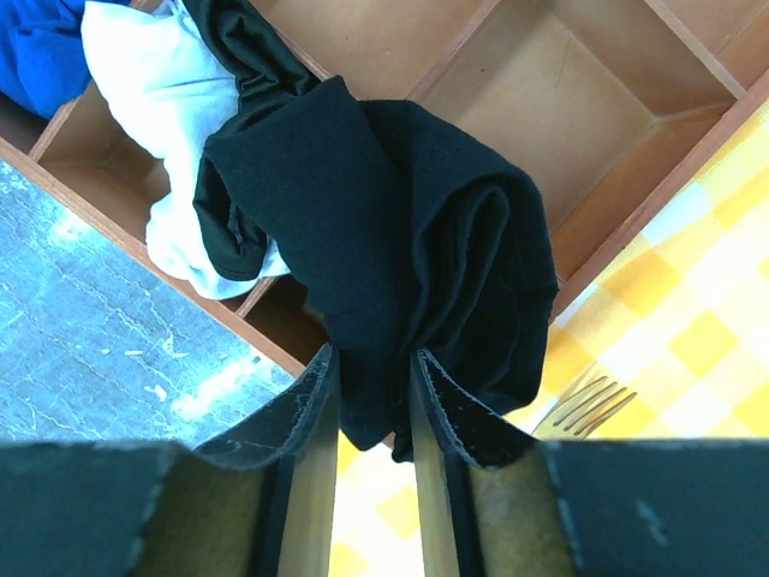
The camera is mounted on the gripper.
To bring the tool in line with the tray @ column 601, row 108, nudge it right.
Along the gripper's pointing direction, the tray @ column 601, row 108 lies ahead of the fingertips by 4.1 in.
